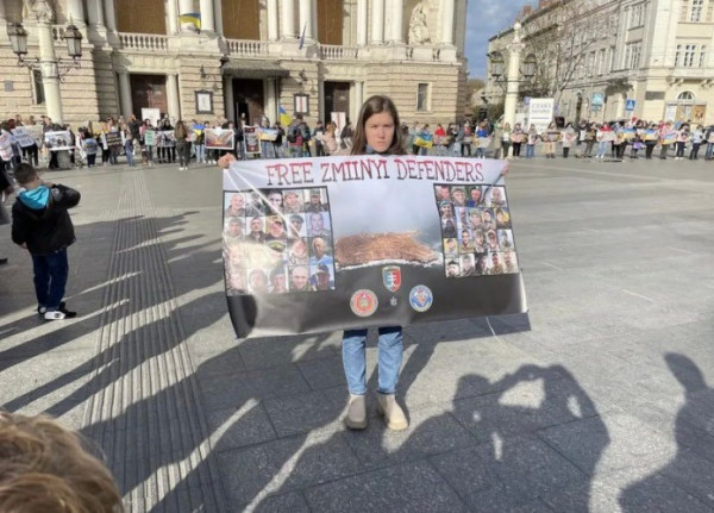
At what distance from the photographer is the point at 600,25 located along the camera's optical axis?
55.3 m

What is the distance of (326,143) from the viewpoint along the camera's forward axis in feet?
65.9

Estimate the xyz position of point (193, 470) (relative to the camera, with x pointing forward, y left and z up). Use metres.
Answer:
(2.88, 0.88, -1.15)

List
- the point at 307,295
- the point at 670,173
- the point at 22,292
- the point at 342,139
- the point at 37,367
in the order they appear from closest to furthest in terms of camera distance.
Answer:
the point at 307,295, the point at 37,367, the point at 22,292, the point at 670,173, the point at 342,139

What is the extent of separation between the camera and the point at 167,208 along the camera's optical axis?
1144 cm

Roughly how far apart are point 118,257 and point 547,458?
642cm

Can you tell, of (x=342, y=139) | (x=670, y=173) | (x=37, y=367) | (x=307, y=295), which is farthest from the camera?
(x=342, y=139)

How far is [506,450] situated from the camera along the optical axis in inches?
121

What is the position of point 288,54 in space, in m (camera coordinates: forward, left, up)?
(34.94, 4.47, 13.22)

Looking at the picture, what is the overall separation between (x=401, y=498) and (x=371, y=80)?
3722 cm

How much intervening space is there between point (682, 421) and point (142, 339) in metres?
4.17

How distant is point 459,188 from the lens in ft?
11.1

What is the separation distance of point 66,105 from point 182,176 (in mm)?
17199

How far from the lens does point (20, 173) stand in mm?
4684

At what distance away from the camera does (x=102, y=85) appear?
102 feet

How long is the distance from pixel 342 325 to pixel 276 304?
0.40 meters

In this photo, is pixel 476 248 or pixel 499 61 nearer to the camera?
pixel 476 248

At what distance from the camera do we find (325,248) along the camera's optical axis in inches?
122

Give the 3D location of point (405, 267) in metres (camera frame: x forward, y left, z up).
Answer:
(3.16, -0.28, -0.06)

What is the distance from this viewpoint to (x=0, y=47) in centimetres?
2852

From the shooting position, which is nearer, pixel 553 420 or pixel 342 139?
pixel 553 420

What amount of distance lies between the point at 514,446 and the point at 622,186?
545 inches

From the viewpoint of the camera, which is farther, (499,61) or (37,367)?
(499,61)
